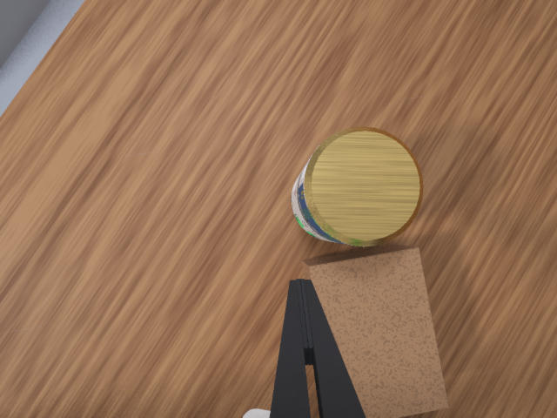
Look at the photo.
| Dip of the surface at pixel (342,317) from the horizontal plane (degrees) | 0 deg |
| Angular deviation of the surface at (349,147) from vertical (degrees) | 90 deg |
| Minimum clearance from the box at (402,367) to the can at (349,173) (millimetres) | 12 millimeters |
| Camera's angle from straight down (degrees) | 4 deg |
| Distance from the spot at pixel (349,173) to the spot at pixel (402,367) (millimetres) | 158 millimeters |
